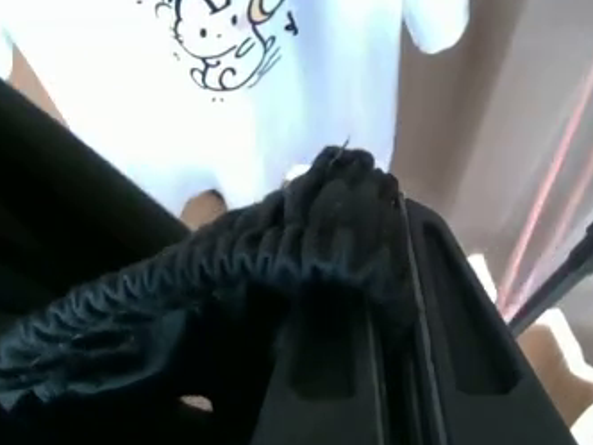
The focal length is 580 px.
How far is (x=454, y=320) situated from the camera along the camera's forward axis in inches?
3.85

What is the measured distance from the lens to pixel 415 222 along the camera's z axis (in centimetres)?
11.9

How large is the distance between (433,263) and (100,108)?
0.66 metres

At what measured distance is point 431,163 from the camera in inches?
38.70

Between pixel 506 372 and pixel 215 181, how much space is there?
2.871ft

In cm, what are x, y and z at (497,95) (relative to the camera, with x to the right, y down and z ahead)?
(25.6, -16.1, 72.8)

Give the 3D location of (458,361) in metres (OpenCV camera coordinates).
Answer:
(0.026, 0.022, 0.091)

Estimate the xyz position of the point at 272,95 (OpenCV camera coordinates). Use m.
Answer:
(-0.030, -0.166, 0.773)

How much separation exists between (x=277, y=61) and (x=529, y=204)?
506 mm

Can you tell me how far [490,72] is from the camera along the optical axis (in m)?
0.71

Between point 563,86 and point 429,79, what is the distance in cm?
19.8

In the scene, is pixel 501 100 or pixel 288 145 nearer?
pixel 501 100

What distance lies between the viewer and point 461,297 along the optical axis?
0.10 m

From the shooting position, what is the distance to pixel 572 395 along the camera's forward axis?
3.839 feet

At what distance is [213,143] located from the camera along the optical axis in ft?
2.67

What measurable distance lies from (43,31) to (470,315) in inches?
23.39

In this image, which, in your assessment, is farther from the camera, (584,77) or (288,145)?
(288,145)

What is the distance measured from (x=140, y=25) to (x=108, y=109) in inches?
4.62

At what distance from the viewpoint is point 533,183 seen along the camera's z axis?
92.7 cm

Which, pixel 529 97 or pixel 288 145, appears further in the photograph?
pixel 288 145

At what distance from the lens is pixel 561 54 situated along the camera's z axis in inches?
25.97
